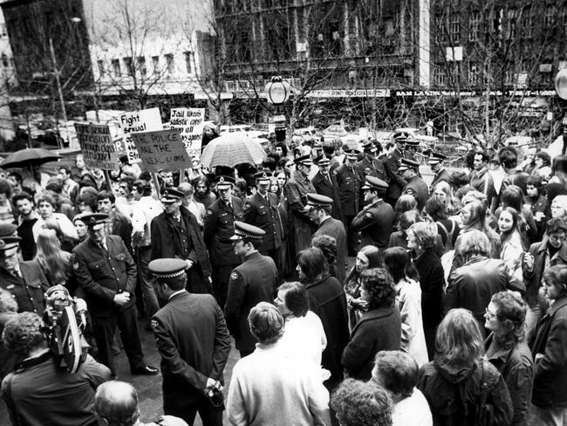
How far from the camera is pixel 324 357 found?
453 cm

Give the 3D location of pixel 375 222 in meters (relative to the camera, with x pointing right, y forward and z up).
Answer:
(1.27, 6.84, -0.13)

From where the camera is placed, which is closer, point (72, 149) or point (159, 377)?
point (159, 377)

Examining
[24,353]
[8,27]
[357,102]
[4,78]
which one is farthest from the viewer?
[8,27]

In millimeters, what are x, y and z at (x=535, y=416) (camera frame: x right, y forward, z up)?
(2520, 4961, -2040)

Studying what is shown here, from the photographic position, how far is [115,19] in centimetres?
3200

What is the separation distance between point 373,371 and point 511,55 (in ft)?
40.8

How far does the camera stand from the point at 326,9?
26.0m

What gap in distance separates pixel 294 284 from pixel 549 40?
13342mm

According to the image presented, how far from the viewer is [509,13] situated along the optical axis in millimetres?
13148

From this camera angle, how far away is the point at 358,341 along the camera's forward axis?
3.81m

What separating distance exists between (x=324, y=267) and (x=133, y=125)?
5.61 metres

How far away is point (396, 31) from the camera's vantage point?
19.6 m

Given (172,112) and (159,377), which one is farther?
(172,112)

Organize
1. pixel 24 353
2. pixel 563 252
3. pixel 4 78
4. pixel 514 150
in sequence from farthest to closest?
pixel 4 78 > pixel 514 150 > pixel 563 252 > pixel 24 353

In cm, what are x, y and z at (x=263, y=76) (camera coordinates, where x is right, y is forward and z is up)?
(-91, 2291, 631)

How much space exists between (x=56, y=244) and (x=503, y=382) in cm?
468

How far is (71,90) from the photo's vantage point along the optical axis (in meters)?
28.9

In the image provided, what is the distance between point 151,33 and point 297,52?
16.1m

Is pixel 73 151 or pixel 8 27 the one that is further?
pixel 8 27

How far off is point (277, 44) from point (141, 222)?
18143mm

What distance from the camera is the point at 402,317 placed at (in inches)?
170

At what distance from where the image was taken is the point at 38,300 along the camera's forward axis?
5250 millimetres
